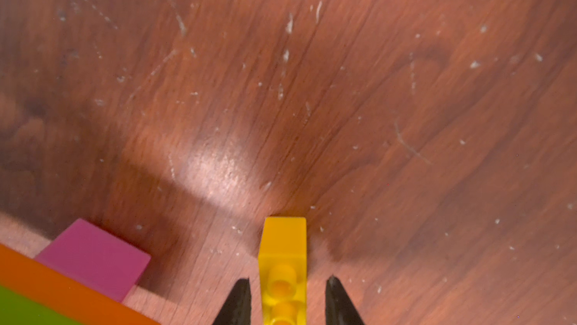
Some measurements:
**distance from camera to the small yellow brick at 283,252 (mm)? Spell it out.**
Eighty-five millimetres.

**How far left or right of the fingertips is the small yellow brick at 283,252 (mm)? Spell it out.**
Three millimetres to the left.

